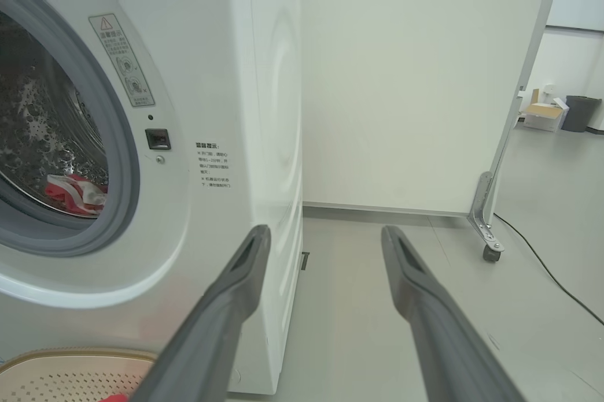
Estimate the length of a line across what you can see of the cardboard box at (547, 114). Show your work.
Actual size ≈ 30.9 cm
Edges: (528, 106), (563, 121)
Size in the image = √((563 − 528)² + (121 − 106)²) = 38 px
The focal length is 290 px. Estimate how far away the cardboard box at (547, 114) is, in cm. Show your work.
Distance from the camera = focal length × actual size ÷ size in the image = 290 × 30.9 ÷ 38 = 235.8 cm
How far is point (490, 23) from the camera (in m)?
0.650
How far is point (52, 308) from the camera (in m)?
0.377
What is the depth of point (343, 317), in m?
0.631
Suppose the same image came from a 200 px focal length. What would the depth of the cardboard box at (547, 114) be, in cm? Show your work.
Distance from the camera = focal length × actual size ÷ size in the image = 200 × 30.9 ÷ 38 = 162.6 cm
